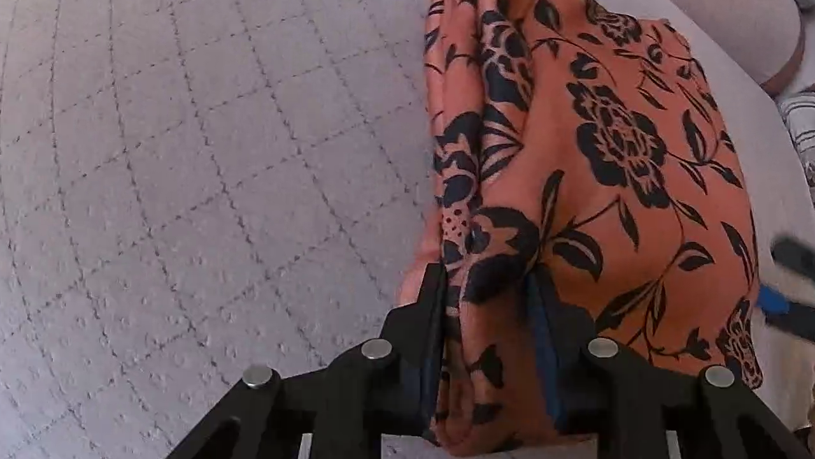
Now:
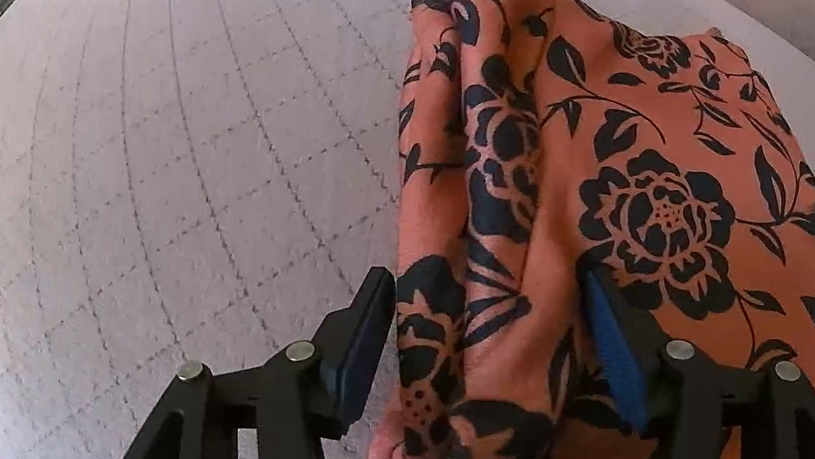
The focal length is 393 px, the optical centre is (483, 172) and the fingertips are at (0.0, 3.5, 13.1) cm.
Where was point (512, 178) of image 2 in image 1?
[518, 68]
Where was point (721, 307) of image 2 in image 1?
[661, 205]
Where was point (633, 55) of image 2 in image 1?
[597, 23]
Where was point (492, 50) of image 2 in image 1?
out of view
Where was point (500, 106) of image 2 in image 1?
[508, 25]
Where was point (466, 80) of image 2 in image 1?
[483, 9]
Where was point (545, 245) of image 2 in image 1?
[540, 118]
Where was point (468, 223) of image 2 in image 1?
[485, 95]
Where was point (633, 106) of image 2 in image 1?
[595, 56]
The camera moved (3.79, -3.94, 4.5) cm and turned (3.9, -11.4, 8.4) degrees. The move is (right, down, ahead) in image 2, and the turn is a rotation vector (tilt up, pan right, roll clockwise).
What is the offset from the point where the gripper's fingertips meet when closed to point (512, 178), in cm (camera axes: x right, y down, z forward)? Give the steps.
Same point in image 1: (518, 68)
Lens distortion: small
With the camera's turn undone = (518, 68) rotated by (-3.9, 11.4, -8.4) degrees = (584, 83)
Disparity in y = 83 - 178 = -95 px
Pixels from centre = 83 - 172 = -89 px
Depth = (focal length * move down - pixels from centre * move ahead) / disparity = (393 * (-3.94) - (-89) * 4.5) / (-95) = (-1548.42 - (-400.5)) / (-95) = -1147.92 / (-95) = 12.1 cm
Right of the camera = (x - centre x) * depth / focal length = (512 - 483) * 12.1 / 393 = 0.9 cm
Down from the camera = (y - centre y) * depth / focal length = (178 - 172) * 12.1 / 393 = 0.2 cm
From the fingertips = (right, down, depth) - fingertips = (0.9, 0.2, 12.1) - (0.0, 3.5, 13.1) = (0.9, -3.3, -1.0) cm
Between the fingers? no
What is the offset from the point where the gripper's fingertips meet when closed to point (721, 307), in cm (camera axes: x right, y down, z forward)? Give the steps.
Same point in image 1: (661, 205)
Lens distortion: too large to triangulate
Estimated depth ≈ 12.5 cm
Right of the camera ≈ 9.2 cm
Down from the camera ≈ 5.2 cm
From the fingertips = (right, down, depth) - fingertips = (9.2, 5.2, 12.5) - (0.0, 3.5, 13.1) = (9.2, 1.7, -0.6) cm
Between the fingers? no
